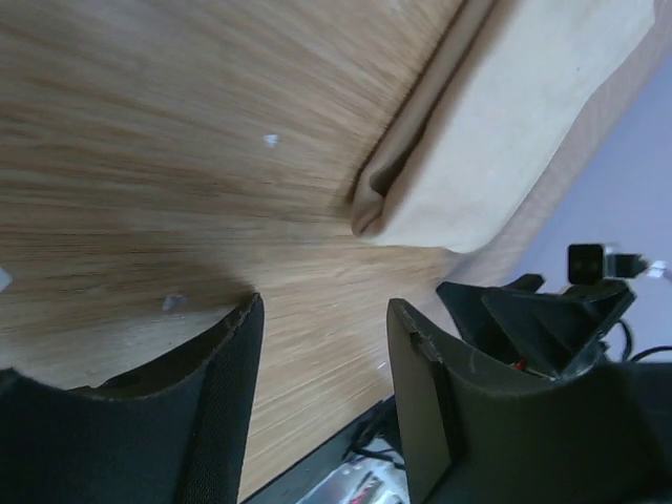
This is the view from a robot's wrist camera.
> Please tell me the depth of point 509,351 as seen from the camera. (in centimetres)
About 36.0 centimeters
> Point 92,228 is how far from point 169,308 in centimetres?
About 3.9 centimeters
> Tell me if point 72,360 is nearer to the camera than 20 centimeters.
Yes
